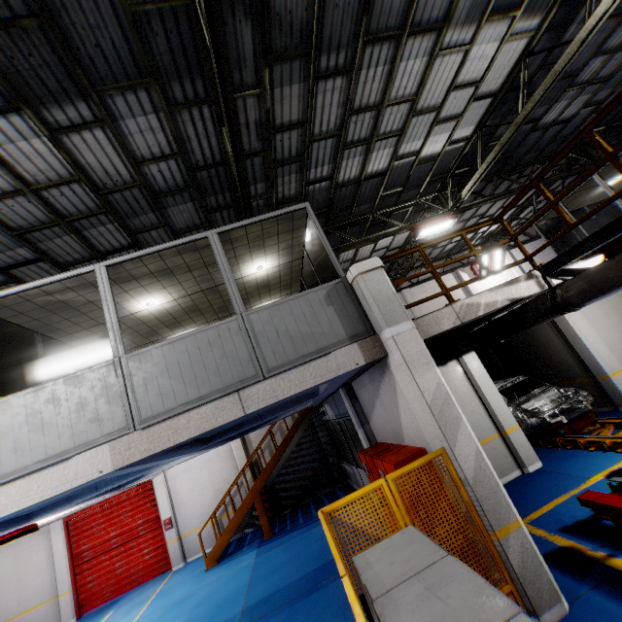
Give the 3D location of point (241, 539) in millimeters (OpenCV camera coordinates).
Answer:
(-2988, 9843, 13375)

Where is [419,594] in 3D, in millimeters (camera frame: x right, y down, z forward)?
(645, 1686, 1851)

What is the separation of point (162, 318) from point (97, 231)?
2492 millimetres

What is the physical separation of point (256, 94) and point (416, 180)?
6800mm

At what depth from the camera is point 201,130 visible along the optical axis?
617 cm

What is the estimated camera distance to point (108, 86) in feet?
16.1

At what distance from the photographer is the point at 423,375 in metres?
4.84

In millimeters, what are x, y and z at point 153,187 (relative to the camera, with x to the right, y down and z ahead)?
(-3493, -2741, 6879)

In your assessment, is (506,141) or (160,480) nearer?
(506,141)

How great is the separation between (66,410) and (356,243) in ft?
29.7

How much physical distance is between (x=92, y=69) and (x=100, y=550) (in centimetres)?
1760

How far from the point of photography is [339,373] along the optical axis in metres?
5.05

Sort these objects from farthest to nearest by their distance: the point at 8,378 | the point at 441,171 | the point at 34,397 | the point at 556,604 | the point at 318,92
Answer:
the point at 8,378 → the point at 441,171 → the point at 318,92 → the point at 34,397 → the point at 556,604

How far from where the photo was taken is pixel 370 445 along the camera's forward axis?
7.97 meters

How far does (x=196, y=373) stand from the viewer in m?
4.92

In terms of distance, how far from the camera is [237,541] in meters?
13.3

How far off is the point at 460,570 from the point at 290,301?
4.18 metres

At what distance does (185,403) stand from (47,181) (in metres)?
5.04

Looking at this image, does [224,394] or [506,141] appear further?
[506,141]

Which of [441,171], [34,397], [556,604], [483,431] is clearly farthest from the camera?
[441,171]

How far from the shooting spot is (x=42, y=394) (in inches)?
183

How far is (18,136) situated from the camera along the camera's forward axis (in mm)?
5039

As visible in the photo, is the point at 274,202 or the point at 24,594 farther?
the point at 24,594
